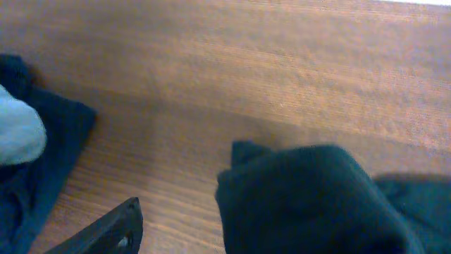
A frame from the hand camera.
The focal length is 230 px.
[INFO] fingertips → the dark cloth seen at (32, 180): 15.2 cm
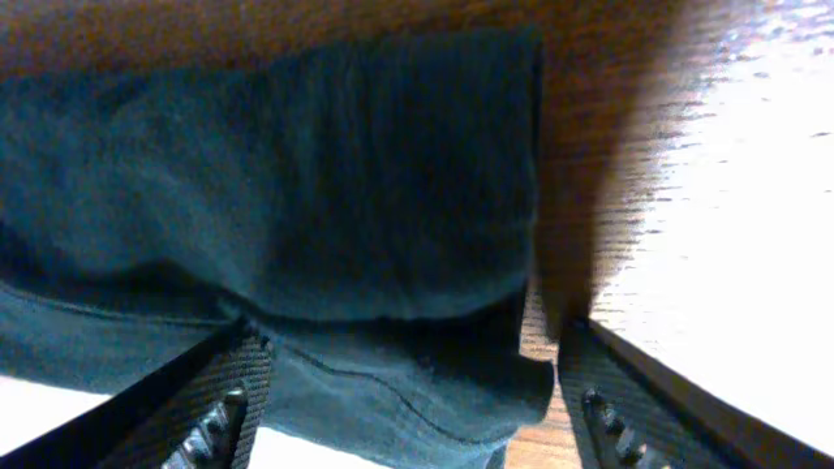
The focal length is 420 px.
[INFO] fingertips → the dark cloth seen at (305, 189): 5.0 cm
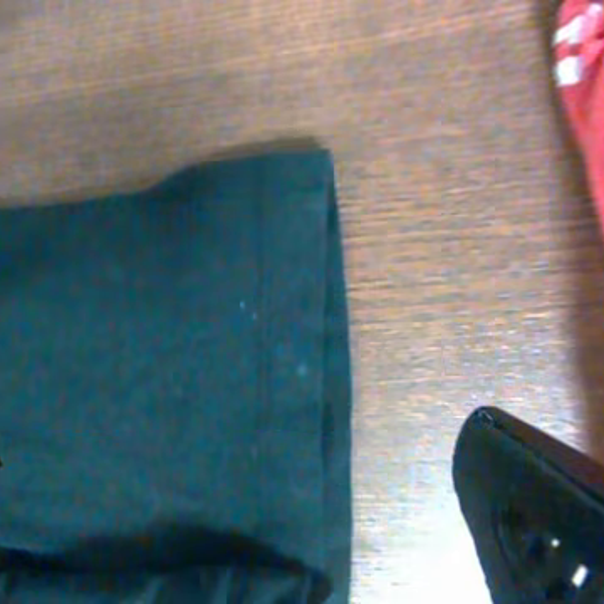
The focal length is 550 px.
[INFO] fingertips → the dark cloth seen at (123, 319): 13.3 cm
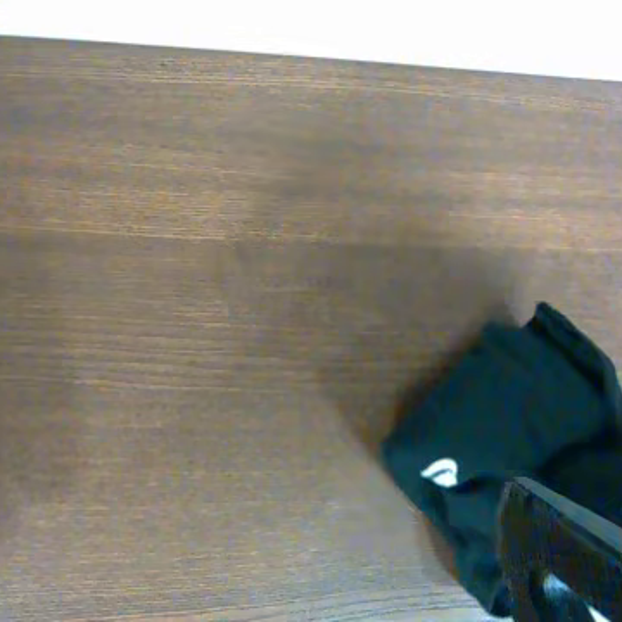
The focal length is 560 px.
[INFO] fingertips → the dark cloth seen at (526, 405): 30.7 cm
